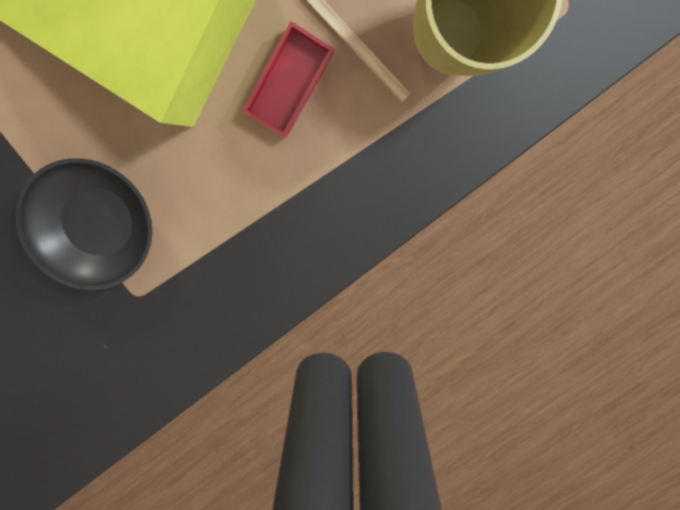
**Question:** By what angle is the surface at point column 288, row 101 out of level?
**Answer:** 0°

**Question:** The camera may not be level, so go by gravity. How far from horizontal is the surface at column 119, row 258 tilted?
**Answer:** 35°

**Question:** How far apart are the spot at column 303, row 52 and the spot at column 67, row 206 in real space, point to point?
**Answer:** 22 cm

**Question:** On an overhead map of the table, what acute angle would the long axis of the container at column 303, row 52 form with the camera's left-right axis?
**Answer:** 59°

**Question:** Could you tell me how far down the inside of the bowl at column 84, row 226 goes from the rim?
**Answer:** 2 cm

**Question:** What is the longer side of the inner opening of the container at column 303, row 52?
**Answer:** 7 cm

